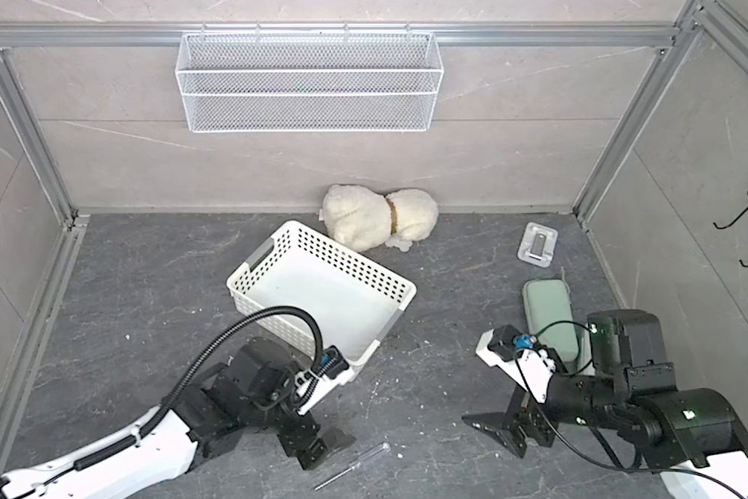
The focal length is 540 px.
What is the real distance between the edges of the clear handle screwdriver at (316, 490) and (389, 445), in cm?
13.7
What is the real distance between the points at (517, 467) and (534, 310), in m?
0.301
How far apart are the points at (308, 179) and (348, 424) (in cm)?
54.0
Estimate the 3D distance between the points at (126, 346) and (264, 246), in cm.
32.1
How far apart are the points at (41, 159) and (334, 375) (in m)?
0.797
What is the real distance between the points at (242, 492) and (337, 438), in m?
0.248
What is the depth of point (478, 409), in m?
0.932
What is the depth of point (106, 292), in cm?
109.7
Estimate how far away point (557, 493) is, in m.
0.848
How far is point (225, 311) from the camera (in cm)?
106.1
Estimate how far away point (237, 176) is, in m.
1.200
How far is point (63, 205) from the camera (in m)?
1.225
